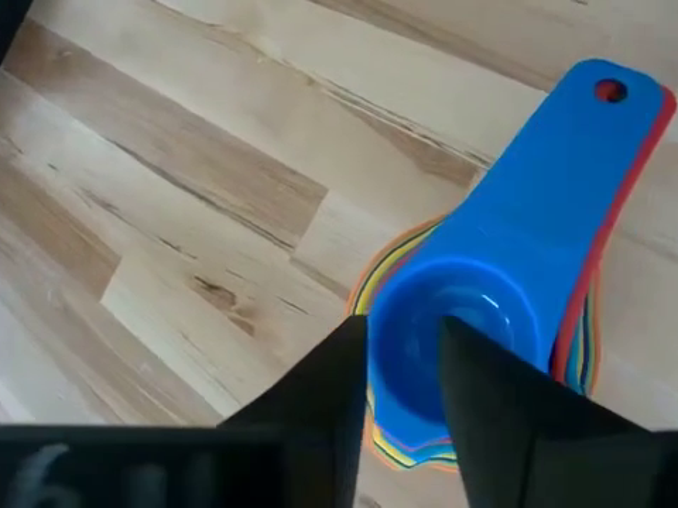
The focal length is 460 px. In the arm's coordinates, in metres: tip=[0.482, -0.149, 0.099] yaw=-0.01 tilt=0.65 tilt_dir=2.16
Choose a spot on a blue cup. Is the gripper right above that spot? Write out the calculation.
Blue cup: pixel (471, 302)
Spot straight below the gripper: (481, 337)
Offset right in the picture ≈ 0.008 m (measured parallel to the ground, though from here the point appears left of the landing spot)
Offset up in the picture ≈ 0.011 m
Picture right, in the arm's axes = (cos(yaw), sin(yaw)) = (cos(-0.01), sin(-0.01)) = (1.000, -0.010)
Picture up, in the arm's axes = (-sin(yaw), cos(yaw)) = (0.010, 1.000)
Move = offset right · picture right + offset up · picture up = 0.008 · (1.000, -0.010) + 0.011 · (0.010, 1.000) = (0.008, 0.011) m
Goal = tip + move = (0.482, -0.149) + (0.008, 0.011) = (0.490, -0.138) m
Length of the move = √(0.008² + 0.011²) = 0.014 m
Lined up (within 0.02 m)? 0.014 < 0.02, so yes
